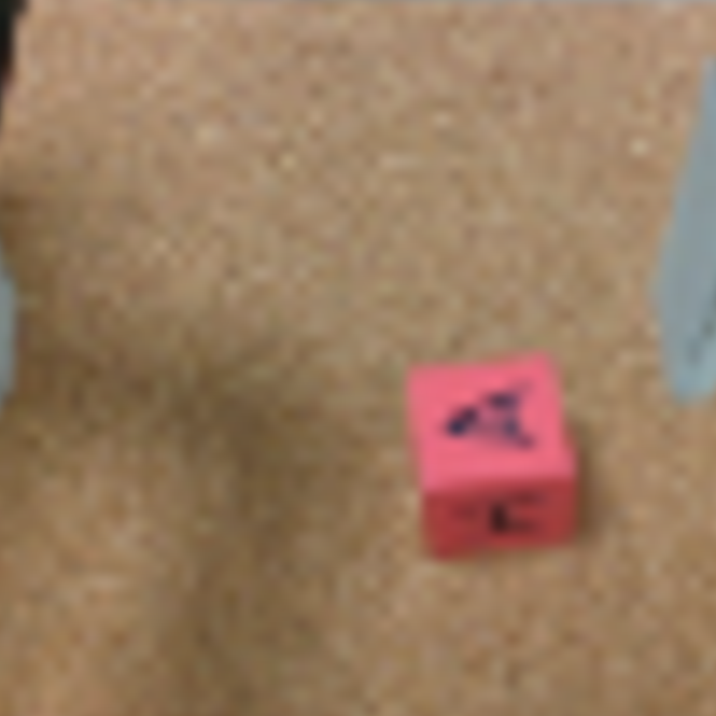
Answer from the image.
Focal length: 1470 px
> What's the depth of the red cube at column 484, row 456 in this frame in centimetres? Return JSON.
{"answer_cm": 35.0}
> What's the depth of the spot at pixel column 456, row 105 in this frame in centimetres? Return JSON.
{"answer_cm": 45.8}
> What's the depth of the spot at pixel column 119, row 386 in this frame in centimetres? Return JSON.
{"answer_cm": 41.2}
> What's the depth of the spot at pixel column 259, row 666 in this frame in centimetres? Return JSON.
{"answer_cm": 36.1}
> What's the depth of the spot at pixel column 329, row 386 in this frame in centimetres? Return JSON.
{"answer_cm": 40.5}
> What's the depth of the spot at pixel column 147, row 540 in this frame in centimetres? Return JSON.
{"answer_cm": 38.4}
